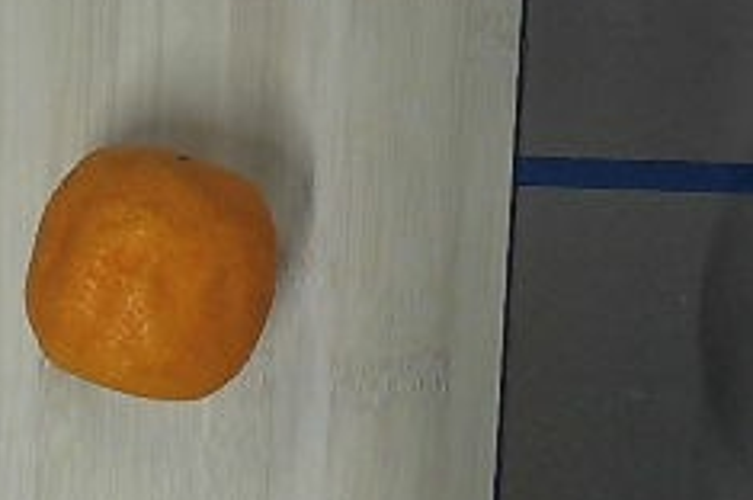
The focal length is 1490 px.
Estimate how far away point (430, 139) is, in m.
0.475
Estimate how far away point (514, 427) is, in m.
0.495
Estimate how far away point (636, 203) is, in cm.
48.5
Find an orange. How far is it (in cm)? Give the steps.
Position in the image: (152, 274)
Opposite edges: (36, 234), (267, 311)
Span in pixels = sqrt((267 - 36)^2 + (311 - 234)^2) = 243 px
True span: about 7.0 cm
Depth = focal length * true span / span in pixels = 1490 * 7.0 / 243 = 42.9 cm
